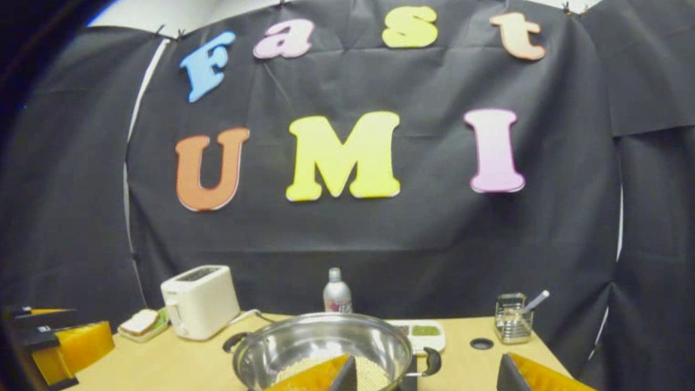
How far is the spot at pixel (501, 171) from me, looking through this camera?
approximately 77.0 centimeters
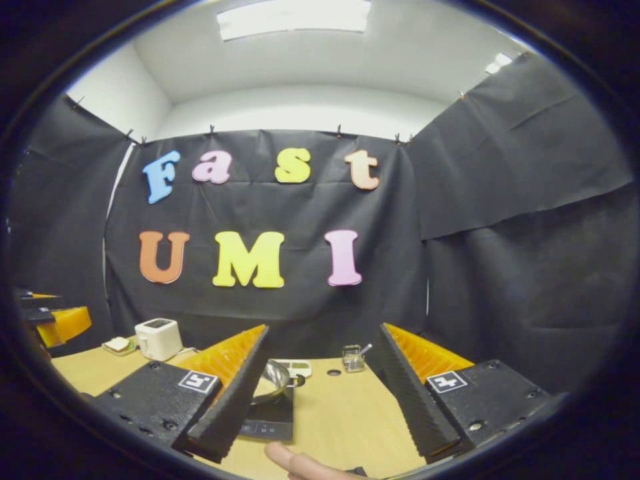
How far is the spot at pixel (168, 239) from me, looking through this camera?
approximately 95.8 centimeters
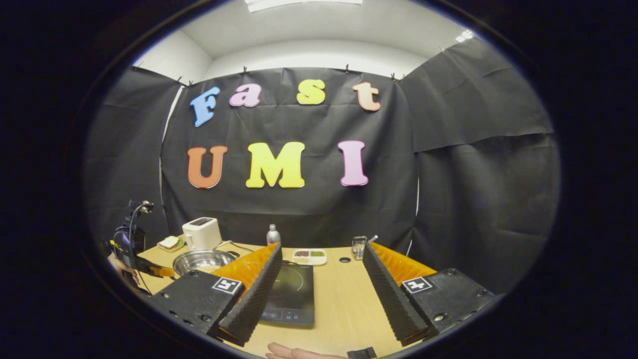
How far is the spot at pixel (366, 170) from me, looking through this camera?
approximately 92.7 centimeters
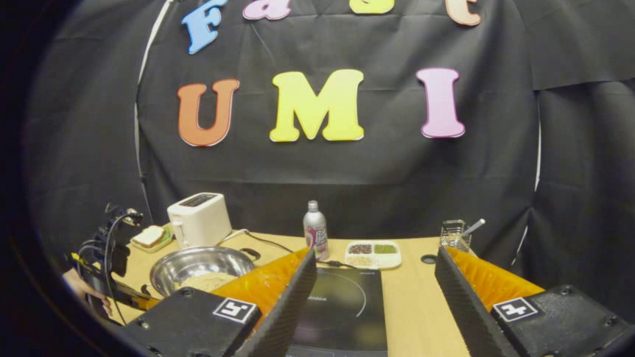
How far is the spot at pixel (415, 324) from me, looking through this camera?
approximately 34.0 centimeters
